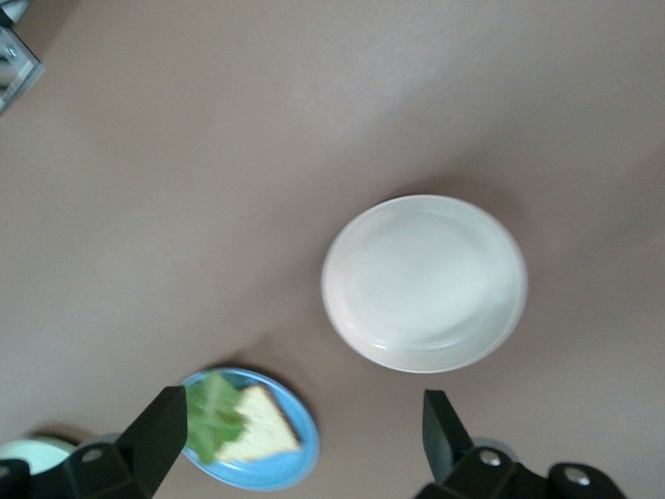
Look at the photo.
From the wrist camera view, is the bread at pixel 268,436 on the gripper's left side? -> Yes
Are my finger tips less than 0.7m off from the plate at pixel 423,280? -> Yes
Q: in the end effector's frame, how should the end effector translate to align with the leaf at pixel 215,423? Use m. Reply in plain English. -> To line the gripper up with the leaf at pixel 215,423, it should move 0.139m left and 0.200m down.
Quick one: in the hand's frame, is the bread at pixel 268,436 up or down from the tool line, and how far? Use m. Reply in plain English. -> Viewed through the wrist-mounted camera, the bread at pixel 268,436 is displaced vertically from the gripper's boresight by 0.224m down.
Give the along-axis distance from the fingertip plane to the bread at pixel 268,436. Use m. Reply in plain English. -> The axial distance from the jaws to the bread at pixel 268,436 is 0.340m.
